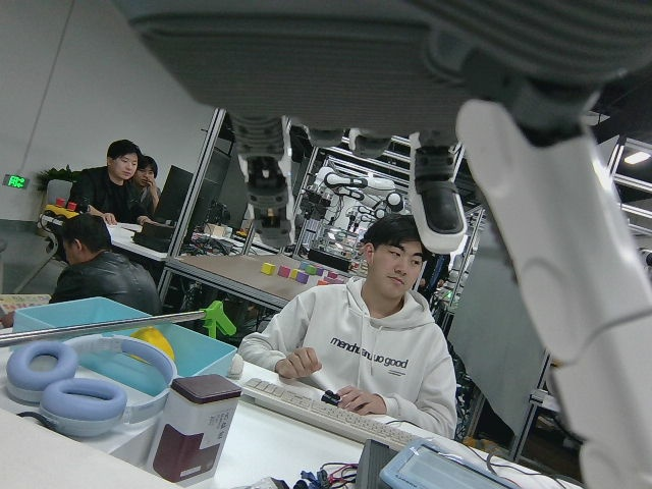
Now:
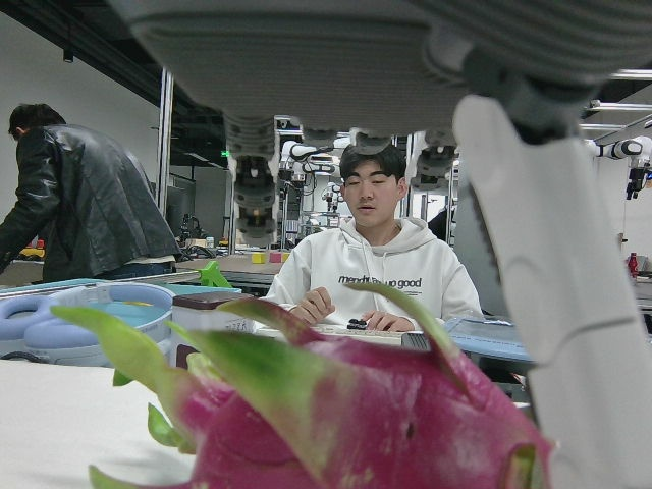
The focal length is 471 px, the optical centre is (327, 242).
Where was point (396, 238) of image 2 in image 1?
[396, 315]
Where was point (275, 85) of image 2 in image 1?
on the gripper
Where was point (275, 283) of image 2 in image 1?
[273, 324]
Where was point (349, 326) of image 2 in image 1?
[324, 397]
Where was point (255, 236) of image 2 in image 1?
moved
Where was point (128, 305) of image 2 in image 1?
[134, 359]
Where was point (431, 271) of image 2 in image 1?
[419, 355]
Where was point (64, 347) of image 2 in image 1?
[72, 418]
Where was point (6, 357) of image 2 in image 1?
[23, 413]
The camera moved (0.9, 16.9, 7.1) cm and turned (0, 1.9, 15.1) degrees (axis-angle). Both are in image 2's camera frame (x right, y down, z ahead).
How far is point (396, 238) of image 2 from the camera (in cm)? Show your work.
Same point in image 1: (396, 315)
Lens distortion: small
Corrected for the turn = (396, 315) rotated by (0, -1.9, -15.1) degrees = (397, 296)
Parallax in y = 296 - 238 = 58 px
Pixels from centre = 296 - 242 = 54 px
Depth = (focal length × move down - pixels from centre × move ahead) / parallax = (471 × 16.9 - 54 × 7.1) / 58 = (7959.9 - 383.4) / 58 = 7576.5 / 58 = 130.6 cm
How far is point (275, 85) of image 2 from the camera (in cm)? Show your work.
Same point in image 1: it moves with the camera, so can't triangulate
Depth by eye ≈ 8.9 cm
